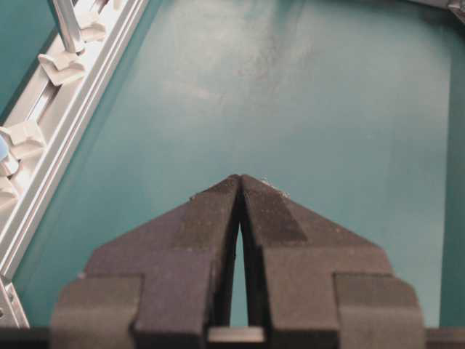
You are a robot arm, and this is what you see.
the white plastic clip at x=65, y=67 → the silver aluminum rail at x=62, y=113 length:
2.8 cm
